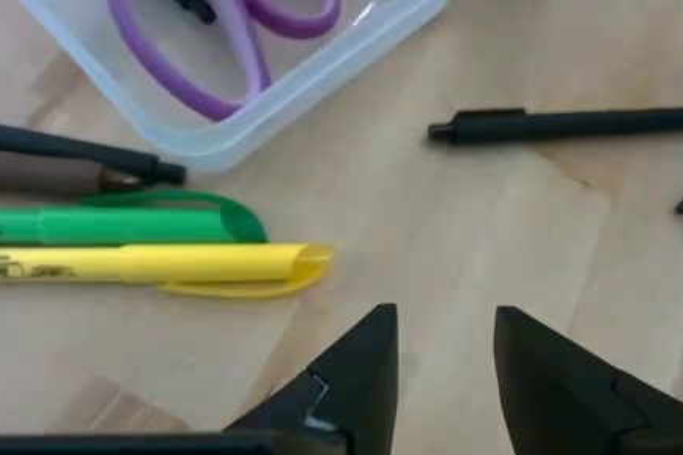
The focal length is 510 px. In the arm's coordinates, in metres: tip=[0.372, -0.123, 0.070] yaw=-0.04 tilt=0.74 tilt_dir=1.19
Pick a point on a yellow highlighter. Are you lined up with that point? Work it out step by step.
Yellow highlighter: pixel (115, 266)
Spot straight below the gripper: (373, 360)
Offset right in the image ≈ -0.081 m
Offset up in the image ≈ 0.023 m
Image right, in the arm's axes = (cos(yaw), sin(yaw)) = (cos(-0.04), sin(-0.04)) = (0.999, -0.040)
Image up, in the arm's axes = (-sin(yaw), cos(yaw)) = (0.040, 0.999)
Move = offset right × image right + offset up × image up = -0.081 × (0.999, -0.040) + 0.023 × (0.040, 0.999) = (-0.080, 0.026) m
Target = tip + move = (0.372, -0.123) + (-0.080, 0.026) = (0.292, -0.097) m
Distance to move = √((-0.080)² + 0.026²) = 0.084 m
Lined up (within 0.02 m)? 0.084 ≥ 0.02, so no
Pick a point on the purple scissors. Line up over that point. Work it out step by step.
Purple scissors: pixel (216, 13)
Spot straight below the gripper: (373, 360)
Offset right in the image ≈ -0.063 m
Offset up in the image ≈ 0.112 m
Image right, in the arm's axes = (cos(yaw), sin(yaw)) = (cos(-0.04), sin(-0.04)) = (0.999, -0.040)
Image up, in the arm's axes = (-sin(yaw), cos(yaw)) = (0.040, 0.999)
Move = offset right × image right + offset up × image up = -0.063 × (0.999, -0.040) + 0.112 × (0.040, 0.999) = (-0.058, 0.114) m
Target = tip + move = (0.372, -0.123) + (-0.058, 0.114) = (0.314, -0.009) m
Distance to move = √((-0.058)² + 0.114²) = 0.128 m
Lined up already (within 0.02 m)? 0.128 ≥ 0.02, so no
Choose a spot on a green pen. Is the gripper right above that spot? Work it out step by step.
Green pen: pixel (74, 225)
Spot straight below the gripper: (373, 360)
Offset right in the image ≈ -0.093 m
Offset up in the image ≈ 0.034 m
Image right, in the arm's axes = (cos(yaw), sin(yaw)) = (cos(-0.04), sin(-0.04)) = (0.999, -0.040)
Image up, in the arm's axes = (-sin(yaw), cos(yaw)) = (0.040, 0.999)
Move = offset right × image right + offset up × image up = -0.093 × (0.999, -0.040) + 0.034 × (0.040, 0.999) = (-0.092, 0.038) m
Target = tip + move = (0.372, -0.123) + (-0.092, 0.038) = (0.280, -0.085) m
Distance to move = √((-0.092)² + 0.038²) = 0.100 m
Lined up (within 0.02 m)? 0.100 ≥ 0.02, so no
